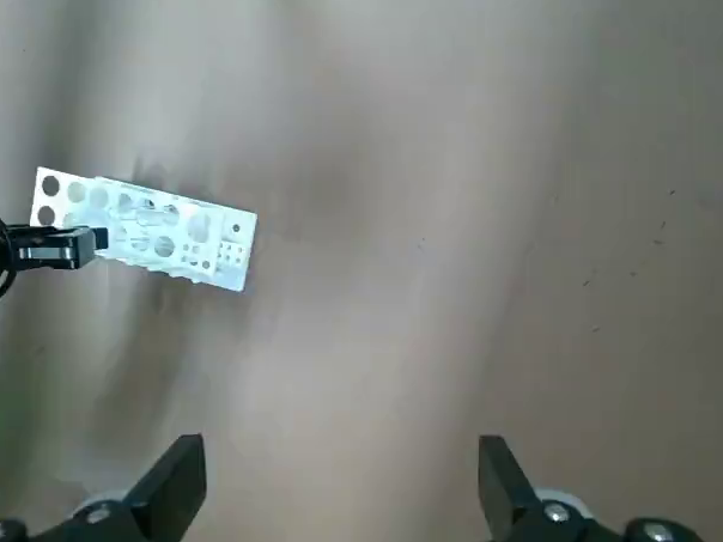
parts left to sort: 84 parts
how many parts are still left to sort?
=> there are 84 parts left to sort.
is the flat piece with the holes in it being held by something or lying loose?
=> it's being held at its left end by a black clamp-like part.
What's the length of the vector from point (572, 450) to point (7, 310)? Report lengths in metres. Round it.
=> 0.75 metres or so.
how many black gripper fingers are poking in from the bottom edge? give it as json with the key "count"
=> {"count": 2}
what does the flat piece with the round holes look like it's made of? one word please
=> metal
